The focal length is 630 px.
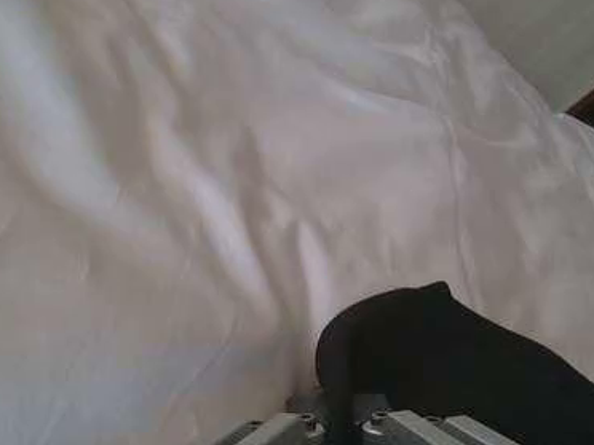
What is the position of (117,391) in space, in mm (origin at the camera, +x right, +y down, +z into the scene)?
(-45, 42, 153)

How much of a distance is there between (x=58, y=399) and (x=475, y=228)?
317 mm

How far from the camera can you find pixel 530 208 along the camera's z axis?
1.932 ft

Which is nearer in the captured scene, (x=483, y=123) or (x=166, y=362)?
(x=166, y=362)

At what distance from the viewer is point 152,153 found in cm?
23.8

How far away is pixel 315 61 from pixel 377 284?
0.189m

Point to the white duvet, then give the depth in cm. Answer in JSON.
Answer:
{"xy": [74, 192], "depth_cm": 18.9}

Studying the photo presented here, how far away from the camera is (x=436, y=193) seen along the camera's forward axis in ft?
1.312

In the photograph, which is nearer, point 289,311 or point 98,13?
point 289,311

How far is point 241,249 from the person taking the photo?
9.11 inches

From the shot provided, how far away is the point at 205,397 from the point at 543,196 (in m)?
0.572

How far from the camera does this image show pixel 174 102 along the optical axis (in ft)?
0.935

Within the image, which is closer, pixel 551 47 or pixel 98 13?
pixel 98 13

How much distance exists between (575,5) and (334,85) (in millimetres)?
3219

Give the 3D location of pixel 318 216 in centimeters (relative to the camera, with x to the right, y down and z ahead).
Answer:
(1.0, -0.3, 31.1)

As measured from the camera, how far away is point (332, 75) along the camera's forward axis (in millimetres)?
422

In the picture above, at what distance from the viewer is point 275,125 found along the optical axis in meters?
0.345

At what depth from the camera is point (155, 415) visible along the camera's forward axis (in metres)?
0.157
